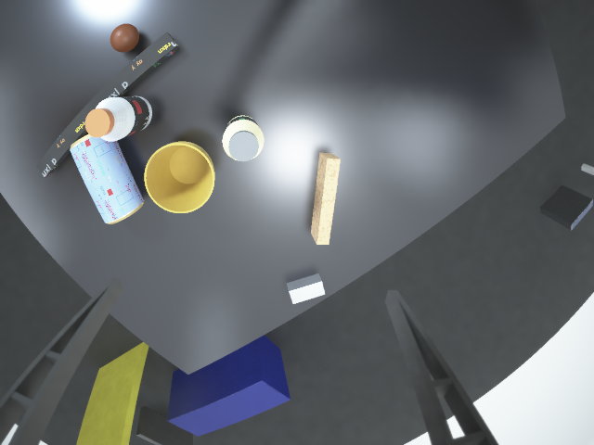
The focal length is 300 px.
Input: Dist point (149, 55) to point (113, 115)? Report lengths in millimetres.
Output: 115 mm
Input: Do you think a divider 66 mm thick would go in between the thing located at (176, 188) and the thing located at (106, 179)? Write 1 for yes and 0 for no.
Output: 0
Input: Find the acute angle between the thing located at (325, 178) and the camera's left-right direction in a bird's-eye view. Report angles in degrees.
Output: 85°
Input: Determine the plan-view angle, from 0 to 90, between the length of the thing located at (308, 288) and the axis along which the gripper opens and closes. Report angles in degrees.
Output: 16°
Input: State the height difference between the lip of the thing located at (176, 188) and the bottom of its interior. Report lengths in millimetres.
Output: 72 mm
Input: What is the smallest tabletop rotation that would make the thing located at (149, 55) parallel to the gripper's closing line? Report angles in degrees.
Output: 35°
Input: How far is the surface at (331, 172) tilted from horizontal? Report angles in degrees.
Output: 0°
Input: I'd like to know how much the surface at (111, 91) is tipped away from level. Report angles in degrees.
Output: 0°
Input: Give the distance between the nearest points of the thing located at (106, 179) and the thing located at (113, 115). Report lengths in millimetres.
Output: 5 mm
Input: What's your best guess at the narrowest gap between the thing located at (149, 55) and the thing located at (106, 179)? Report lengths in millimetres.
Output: 6 mm
